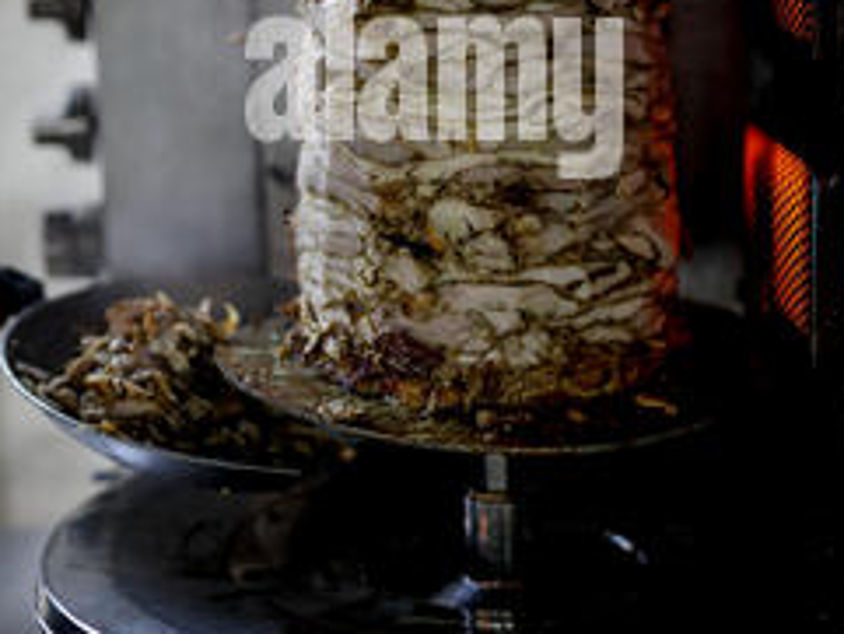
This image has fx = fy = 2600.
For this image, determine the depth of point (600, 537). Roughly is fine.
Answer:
1248 millimetres
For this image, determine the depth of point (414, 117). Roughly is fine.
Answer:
1118 millimetres
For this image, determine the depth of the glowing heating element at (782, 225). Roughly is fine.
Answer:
1229 millimetres
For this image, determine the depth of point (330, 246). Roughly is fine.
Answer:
1159 millimetres
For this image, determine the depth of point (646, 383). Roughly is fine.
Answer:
1144 millimetres
